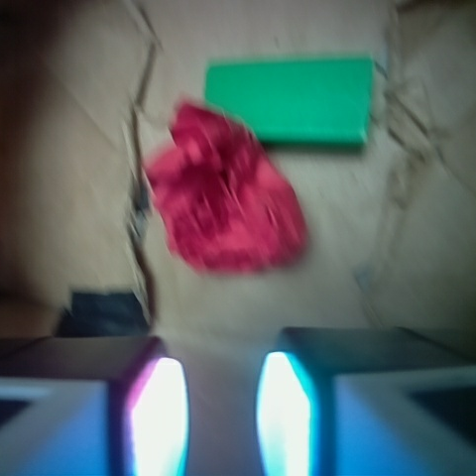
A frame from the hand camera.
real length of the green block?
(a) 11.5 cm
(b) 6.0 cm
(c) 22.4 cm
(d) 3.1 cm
(b) 6.0 cm
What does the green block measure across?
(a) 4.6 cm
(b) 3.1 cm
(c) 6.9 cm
(b) 3.1 cm
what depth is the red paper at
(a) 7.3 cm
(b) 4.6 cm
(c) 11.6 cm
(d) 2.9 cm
(c) 11.6 cm
